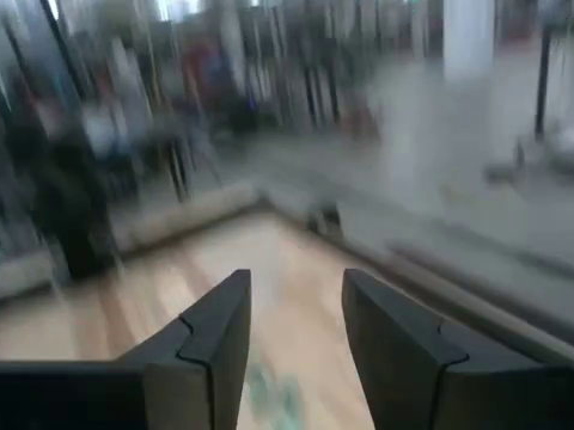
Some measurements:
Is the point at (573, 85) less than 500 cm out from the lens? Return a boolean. true
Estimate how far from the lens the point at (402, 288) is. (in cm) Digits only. 51.4
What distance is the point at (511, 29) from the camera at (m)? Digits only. 3.596
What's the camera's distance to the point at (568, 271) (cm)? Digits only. 176.3
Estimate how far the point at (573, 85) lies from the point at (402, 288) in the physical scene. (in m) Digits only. 3.431
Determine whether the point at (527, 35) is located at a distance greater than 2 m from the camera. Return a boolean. true
